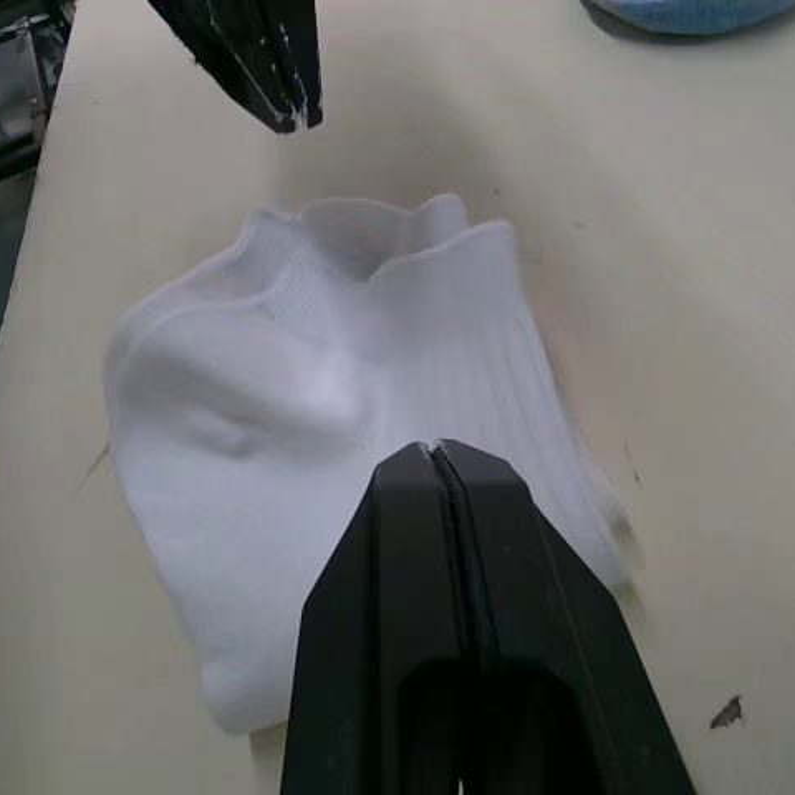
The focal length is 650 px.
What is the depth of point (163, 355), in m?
0.145
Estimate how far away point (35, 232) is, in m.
0.238
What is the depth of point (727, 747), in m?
0.107
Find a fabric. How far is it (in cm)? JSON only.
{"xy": [360, 330], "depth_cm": 15.2}
